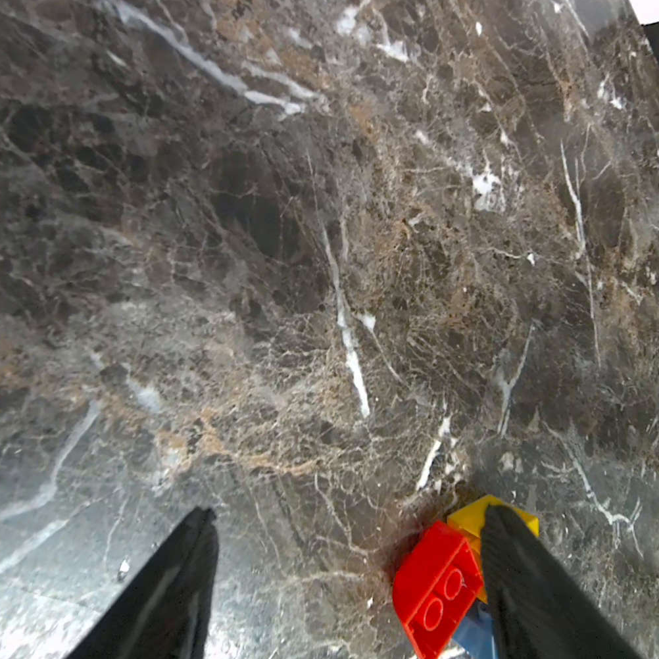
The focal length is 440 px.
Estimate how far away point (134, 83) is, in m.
0.147
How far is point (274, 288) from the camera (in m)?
0.179
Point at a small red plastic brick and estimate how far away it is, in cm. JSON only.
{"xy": [439, 581], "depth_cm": 21.1}
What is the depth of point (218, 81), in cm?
16.4
